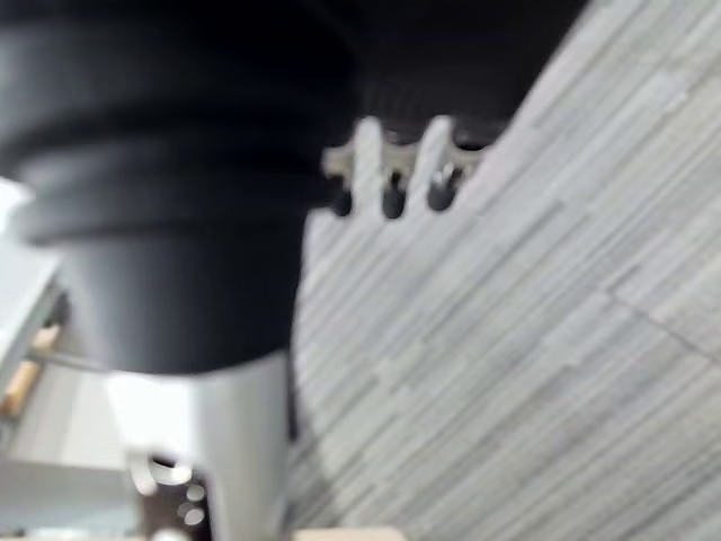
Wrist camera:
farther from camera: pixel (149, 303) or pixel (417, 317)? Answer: Pixel (417, 317).
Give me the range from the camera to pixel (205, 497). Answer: Approximately 93 millimeters.
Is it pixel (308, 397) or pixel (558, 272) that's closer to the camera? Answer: Pixel (558, 272).
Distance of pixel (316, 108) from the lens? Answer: Approximately 55 millimeters.
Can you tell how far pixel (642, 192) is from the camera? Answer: Approximately 625 millimeters.
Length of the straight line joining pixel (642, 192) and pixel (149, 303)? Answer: Approximately 819 millimeters.
